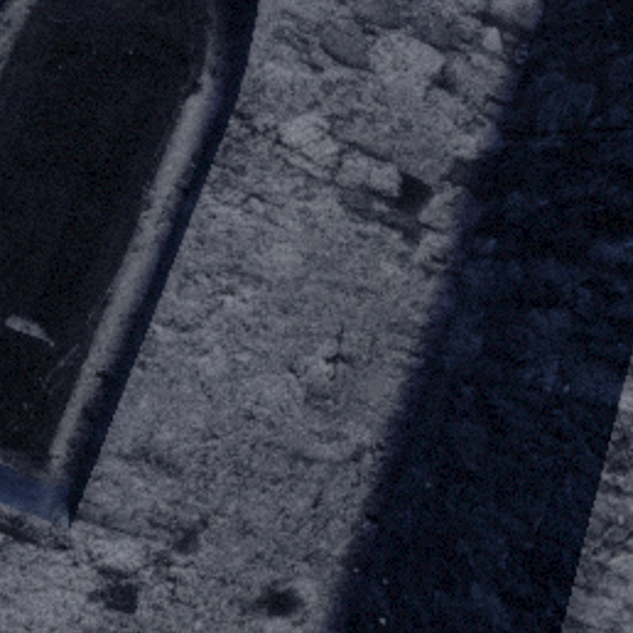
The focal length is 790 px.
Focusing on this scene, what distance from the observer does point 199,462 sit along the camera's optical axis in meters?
3.27

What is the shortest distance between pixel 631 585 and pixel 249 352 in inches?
57.1

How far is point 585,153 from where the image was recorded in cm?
296

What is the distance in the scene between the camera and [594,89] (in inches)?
117

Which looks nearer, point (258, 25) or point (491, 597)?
point (491, 597)

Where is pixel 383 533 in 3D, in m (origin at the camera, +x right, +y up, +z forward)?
(0.24, -0.81, 3.50)

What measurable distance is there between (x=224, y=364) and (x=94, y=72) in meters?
1.38

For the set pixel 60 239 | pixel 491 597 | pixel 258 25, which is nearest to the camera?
pixel 491 597

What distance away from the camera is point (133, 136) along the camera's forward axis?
3.35 meters

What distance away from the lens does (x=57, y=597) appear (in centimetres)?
317

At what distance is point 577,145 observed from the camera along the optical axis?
3.01m

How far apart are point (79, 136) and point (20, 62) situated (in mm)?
414

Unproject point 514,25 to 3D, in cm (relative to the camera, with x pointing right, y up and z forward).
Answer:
(88, 130, 344)

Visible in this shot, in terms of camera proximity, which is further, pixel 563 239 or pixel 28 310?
pixel 28 310

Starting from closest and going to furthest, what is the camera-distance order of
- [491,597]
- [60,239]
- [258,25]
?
[491,597] < [258,25] < [60,239]

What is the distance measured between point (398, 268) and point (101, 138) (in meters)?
1.40

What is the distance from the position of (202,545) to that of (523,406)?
1.35 meters

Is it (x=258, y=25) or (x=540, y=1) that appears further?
(x=540, y=1)

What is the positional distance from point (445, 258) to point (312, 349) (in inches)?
27.3

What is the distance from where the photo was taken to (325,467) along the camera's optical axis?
11.3ft

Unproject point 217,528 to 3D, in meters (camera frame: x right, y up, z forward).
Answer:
(-0.41, -0.79, 3.34)

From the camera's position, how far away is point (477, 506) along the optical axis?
2997 millimetres

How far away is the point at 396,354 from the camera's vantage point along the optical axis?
3.48 m
